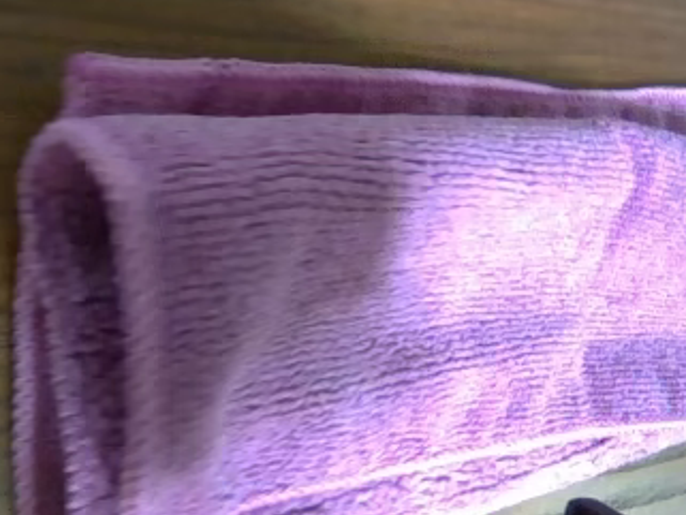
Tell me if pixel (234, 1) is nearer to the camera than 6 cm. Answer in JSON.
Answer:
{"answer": false}
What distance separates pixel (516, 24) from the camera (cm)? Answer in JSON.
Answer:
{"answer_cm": 20.2}
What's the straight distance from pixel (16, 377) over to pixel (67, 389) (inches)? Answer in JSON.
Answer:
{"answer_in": 0.8}
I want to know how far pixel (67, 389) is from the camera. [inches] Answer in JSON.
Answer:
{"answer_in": 4.2}
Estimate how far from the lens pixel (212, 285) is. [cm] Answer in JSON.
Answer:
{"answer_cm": 10.6}
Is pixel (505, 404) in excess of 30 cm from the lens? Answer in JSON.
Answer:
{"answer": false}
